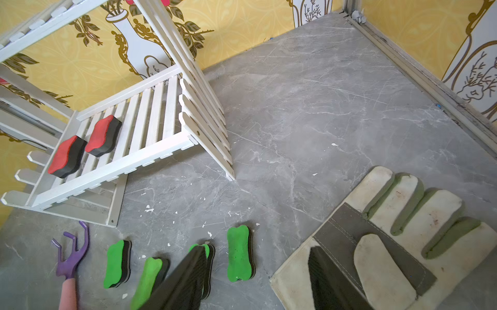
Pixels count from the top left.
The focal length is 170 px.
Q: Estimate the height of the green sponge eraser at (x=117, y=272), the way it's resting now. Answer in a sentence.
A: It's 1.8 cm tall.
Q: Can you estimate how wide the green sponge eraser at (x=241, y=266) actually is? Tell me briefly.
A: Something like 3.6 cm.
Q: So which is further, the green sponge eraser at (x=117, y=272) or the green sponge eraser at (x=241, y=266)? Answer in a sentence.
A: The green sponge eraser at (x=117, y=272) is the more distant one.
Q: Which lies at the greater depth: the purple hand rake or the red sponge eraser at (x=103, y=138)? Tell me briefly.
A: Probably the purple hand rake.
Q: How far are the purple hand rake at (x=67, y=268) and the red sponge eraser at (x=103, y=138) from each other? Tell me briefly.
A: About 28.3 cm apart.
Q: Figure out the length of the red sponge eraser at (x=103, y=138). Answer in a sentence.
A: That's around 7.0 cm.
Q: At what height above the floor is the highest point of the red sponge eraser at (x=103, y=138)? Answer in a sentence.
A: It reaches 15.4 cm.
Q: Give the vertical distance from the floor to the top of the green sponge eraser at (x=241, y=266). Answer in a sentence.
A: It reaches 2.1 cm.
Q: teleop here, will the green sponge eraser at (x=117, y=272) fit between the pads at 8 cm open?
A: yes
